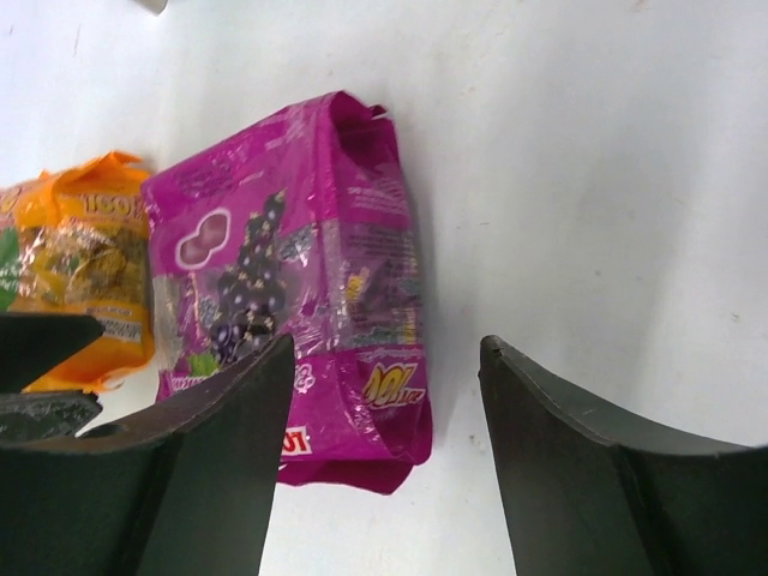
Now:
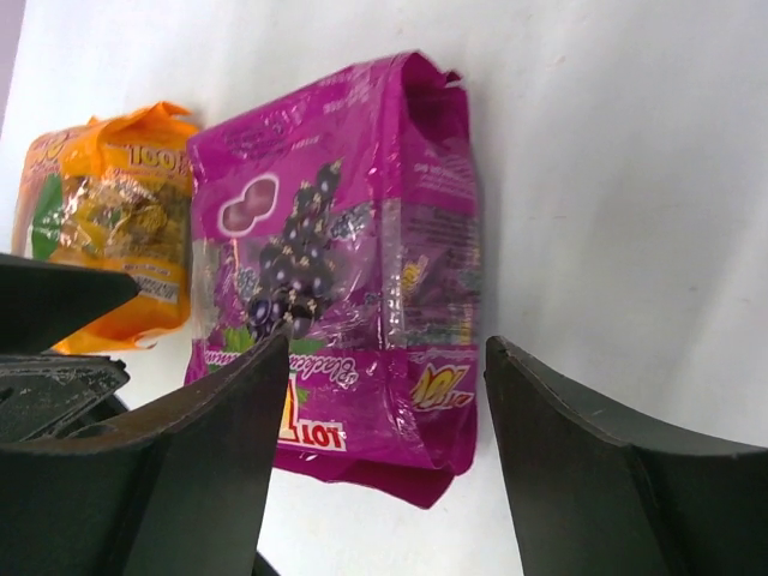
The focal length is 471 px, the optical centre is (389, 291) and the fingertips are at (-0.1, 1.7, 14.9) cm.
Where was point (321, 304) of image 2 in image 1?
[276, 320]
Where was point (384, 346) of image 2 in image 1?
[335, 350]
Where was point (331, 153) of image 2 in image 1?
[275, 184]
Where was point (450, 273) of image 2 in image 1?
[391, 281]
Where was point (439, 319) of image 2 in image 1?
[384, 322]
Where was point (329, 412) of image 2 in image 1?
[292, 416]
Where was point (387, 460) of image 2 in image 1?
[349, 456]
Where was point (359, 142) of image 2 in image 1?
[299, 172]
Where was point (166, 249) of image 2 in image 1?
[126, 289]
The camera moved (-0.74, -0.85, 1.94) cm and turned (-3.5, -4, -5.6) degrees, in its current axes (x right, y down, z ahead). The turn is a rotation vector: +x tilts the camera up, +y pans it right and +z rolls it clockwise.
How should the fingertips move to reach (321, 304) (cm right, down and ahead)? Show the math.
Same point in image 1: (276, 320)
Lens distortion: small
Corrected for the turn = (276, 320) rotated by (3.5, 4, 5.6) degrees = (309, 282)
Parallax in y = 282 − 304 = -22 px
Pixels from centre = 282 − 291 = -9 px
Depth = (focal length × move down − pixels from centre × move ahead) / parallax = (471 × (-0.85) − (-9) × 1.94) / (-22) = (-400.35 − (-17.46)) / (-22) = -382.89 / (-22) = 17.4 cm
Right of the camera = (x − centre x) × depth / focal length = (321 − 389) × 17.4 / 471 = -2.5 cm
Down from the camera = (y − centre y) × depth / focal length = (304 − 291) × 17.4 / 471 = 0.5 cm
From the fingertips = (right, down, depth) − fingertips = (-2.5, 0.5, 17.4) − (-0.1, 1.7, 14.9) = (-2.4, -1.2, 2.5) cm
Between the fingers? no
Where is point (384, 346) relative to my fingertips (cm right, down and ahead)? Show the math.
Same point in image 1: (335, 350)
Lens distortion: small
Corrected for the turn = (335, 350) rotated by (3.5, 4, 5.6) degrees = (364, 317)
Parallax in y = 317 − 346 = -29 px
Pixels from centre = 317 − 291 = 26 px
Depth = (focal length × move down − pixels from centre × move ahead) / parallax = (471 × (-0.85) − 26 × 1.94) / (-29) = (-400.35 − 50.44) / (-29) = -450.79 / (-29) = 15.5 cm
Right of the camera = (x − centre x) × depth / focal length = (384 − 389) × 15.5 / 471 = -0.2 cm
Down from the camera = (y − centre y) × depth / focal length = (346 − 291) × 15.5 / 471 = 1.8 cm
From the fingertips = (right, down, depth) − fingertips = (-0.2, 1.8, 15.5) − (-0.1, 1.7, 14.9) = (-0.1, 0.1, 0.6) cm
Between the fingers? yes
